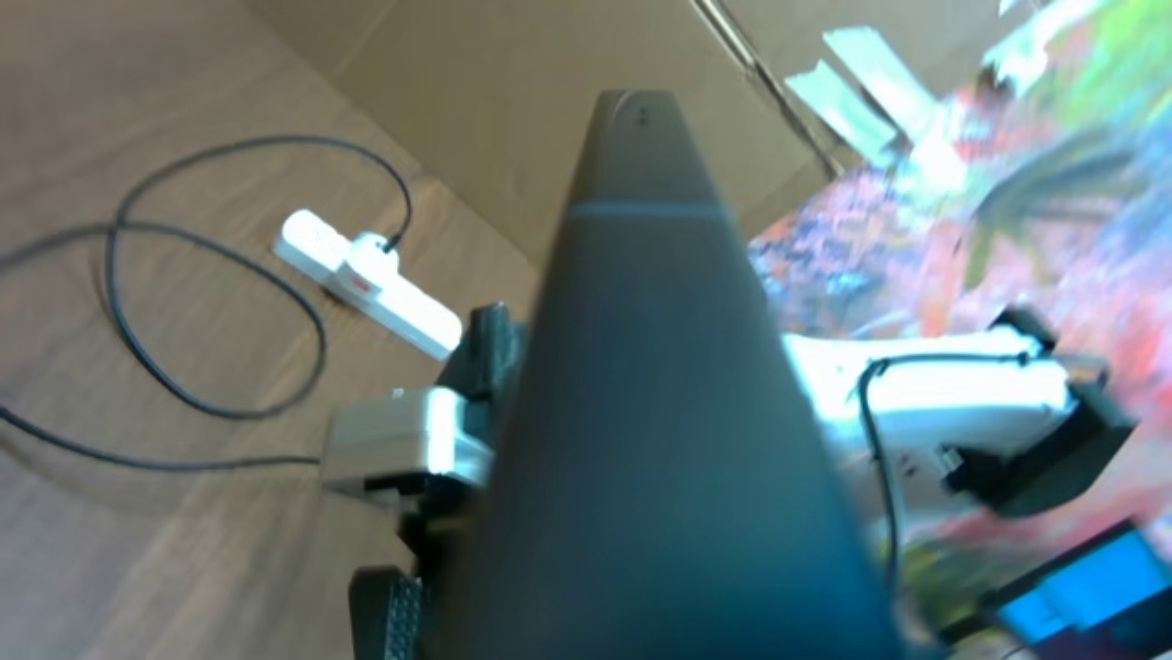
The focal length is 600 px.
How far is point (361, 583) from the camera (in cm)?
20.5
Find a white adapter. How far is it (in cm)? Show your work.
Position in the image: (348, 266)
Edge pixels: (355, 307), (392, 250)
Span in pixels = √((392 − 355)² + (307 − 250)²) = 68 px
Physical span ≈ 6.8 cm
Depth = focal length × physical span ÷ span in pixels = 600 × 6.8 ÷ 68 = 60.0 cm
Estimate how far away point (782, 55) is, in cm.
79.2
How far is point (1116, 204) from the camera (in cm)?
90.6
